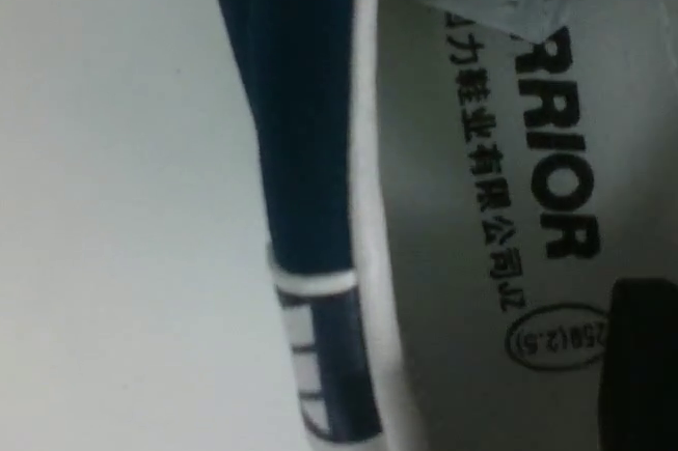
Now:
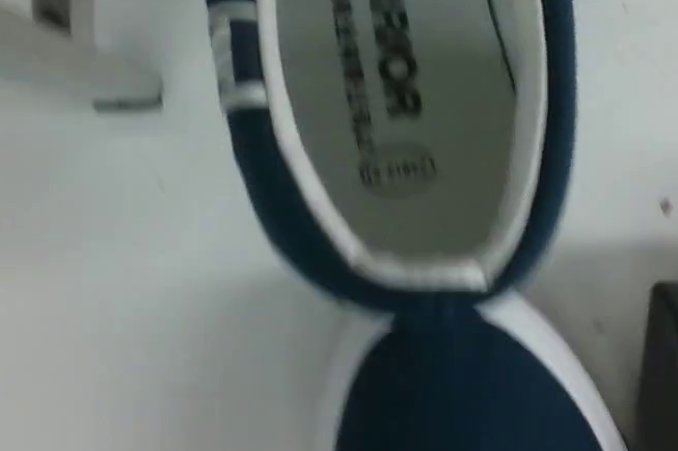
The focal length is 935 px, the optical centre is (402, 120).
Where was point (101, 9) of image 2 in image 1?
out of view
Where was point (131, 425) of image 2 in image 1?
out of view
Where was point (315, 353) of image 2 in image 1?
out of view
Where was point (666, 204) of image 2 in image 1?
out of view
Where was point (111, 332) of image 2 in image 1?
out of view
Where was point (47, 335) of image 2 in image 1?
out of view
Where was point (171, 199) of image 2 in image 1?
out of view
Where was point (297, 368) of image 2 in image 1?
out of view
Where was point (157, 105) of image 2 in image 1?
out of view
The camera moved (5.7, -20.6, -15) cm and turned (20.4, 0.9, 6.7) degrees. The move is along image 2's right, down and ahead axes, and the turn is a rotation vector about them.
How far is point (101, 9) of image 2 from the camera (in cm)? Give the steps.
Same point in image 1: out of view, so can't triangulate
Estimated depth ≈ 32.1 cm
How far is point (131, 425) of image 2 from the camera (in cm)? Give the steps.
Same point in image 1: out of view, so can't triangulate
Estimated depth ≈ 31.2 cm
